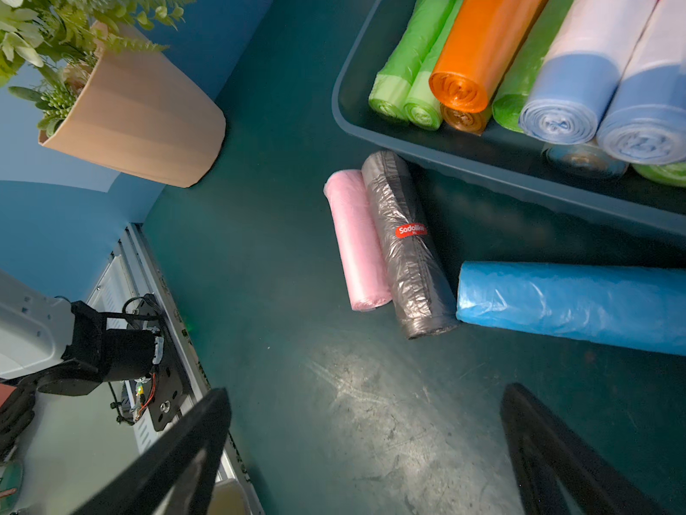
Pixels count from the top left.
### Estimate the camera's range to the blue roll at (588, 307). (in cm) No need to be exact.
about 16 cm

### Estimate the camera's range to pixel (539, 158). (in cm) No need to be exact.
about 23 cm

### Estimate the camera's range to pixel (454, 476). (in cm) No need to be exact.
about 21 cm

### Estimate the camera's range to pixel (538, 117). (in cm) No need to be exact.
about 17 cm

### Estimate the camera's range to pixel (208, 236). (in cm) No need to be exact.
about 46 cm

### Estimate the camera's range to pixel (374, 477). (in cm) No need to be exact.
about 24 cm

